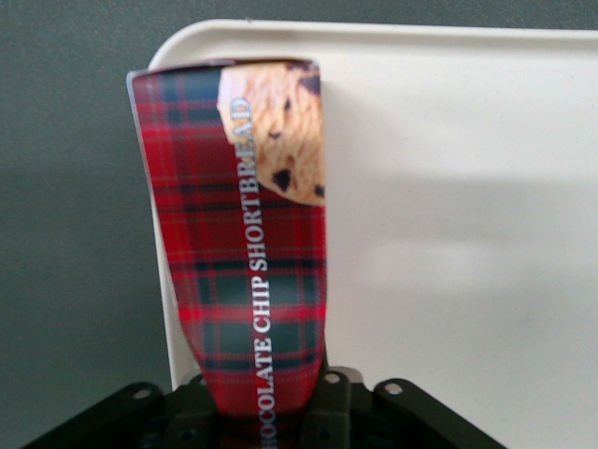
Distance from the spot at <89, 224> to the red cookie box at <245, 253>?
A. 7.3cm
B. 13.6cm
B

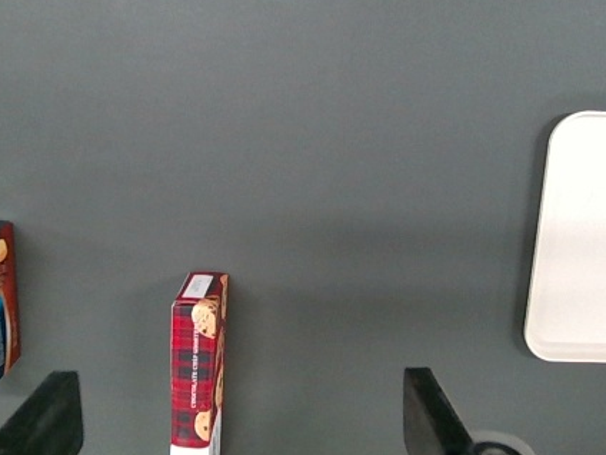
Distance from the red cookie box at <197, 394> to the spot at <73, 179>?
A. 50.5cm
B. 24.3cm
B

